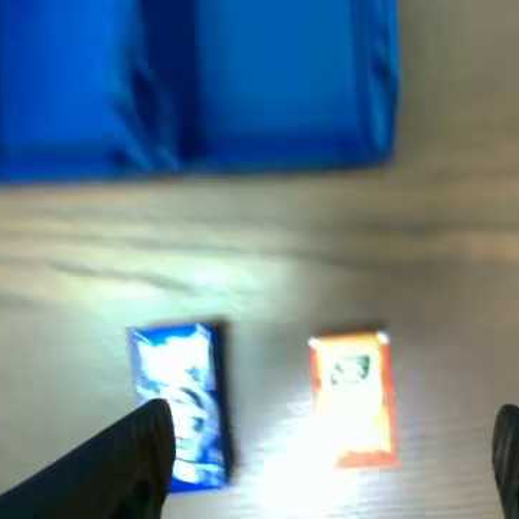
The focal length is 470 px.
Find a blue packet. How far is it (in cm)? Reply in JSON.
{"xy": [178, 358], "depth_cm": 20.0}
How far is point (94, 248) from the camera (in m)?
0.224
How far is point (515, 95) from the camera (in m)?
0.233
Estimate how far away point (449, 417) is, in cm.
22.8
